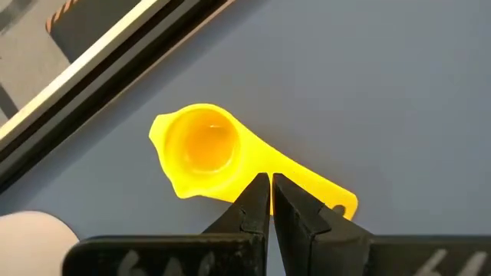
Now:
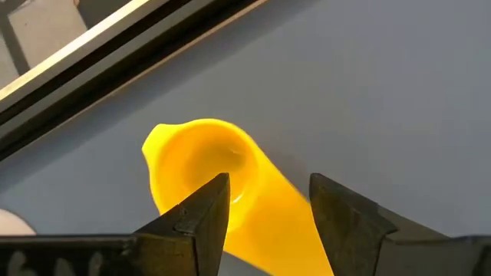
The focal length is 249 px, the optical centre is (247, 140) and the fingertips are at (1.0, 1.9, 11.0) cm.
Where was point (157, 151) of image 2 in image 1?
[161, 136]
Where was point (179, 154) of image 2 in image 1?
[179, 134]
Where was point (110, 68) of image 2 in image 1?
[103, 85]
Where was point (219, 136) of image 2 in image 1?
[205, 115]
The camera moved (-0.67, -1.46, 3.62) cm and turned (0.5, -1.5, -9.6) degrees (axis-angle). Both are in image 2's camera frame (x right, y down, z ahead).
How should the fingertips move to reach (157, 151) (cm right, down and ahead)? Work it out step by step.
Match in image 1: (161, 136)
Lens distortion: small
Without the rotation = (161, 136) rotated by (-0.5, 1.5, 9.6) degrees = (170, 125)
Disparity in y = 125 - 151 = -26 px
Pixels from centre = 125 - 140 = -15 px
Depth = (focal length * move down - pixels from centre * move ahead) / disparity = (249 * (-1.46) - (-15) * 3.62) / (-26) = (-363.54 - (-54.3)) / (-26) = -309.24 / (-26) = 11.9 cm
Right of the camera = (x - centre x) * depth / focal length = (157 - 247) * 11.9 / 249 = -4.3 cm
Down from the camera = (y - centre y) * depth / focal length = (151 - 140) * 11.9 / 249 = 0.5 cm
From the fingertips = (right, down, depth) - fingertips = (-4.3, 0.5, 11.9) - (1.0, 1.9, 11.0) = (-5.3, -1.4, 0.9) cm
Would the fingertips close on that exact spot? no
